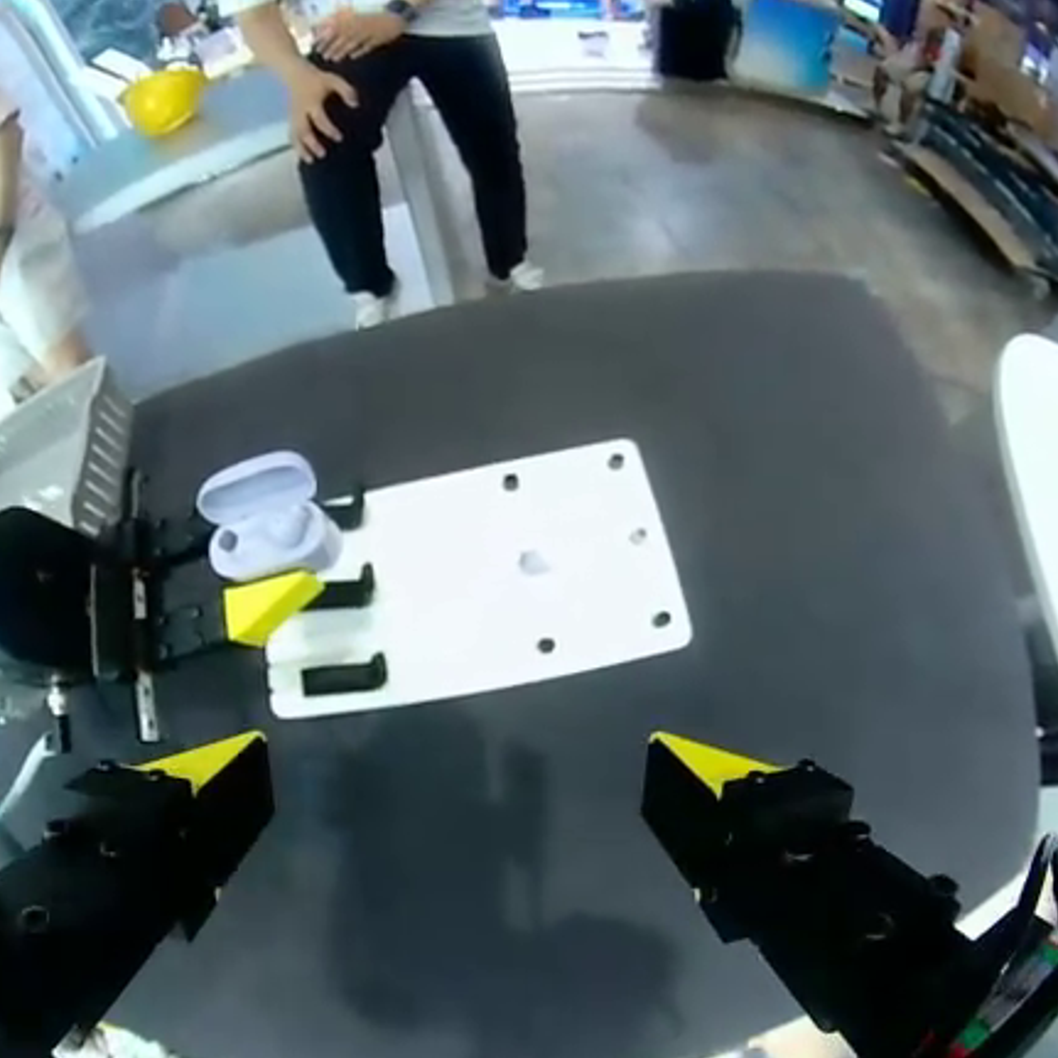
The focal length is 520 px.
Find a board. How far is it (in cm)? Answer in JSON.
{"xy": [575, 605], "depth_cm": 34.5}
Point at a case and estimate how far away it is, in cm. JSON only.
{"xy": [261, 509], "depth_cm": 18.9}
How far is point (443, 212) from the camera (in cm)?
100.9
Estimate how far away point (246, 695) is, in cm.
35.3
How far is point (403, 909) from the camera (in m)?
0.297
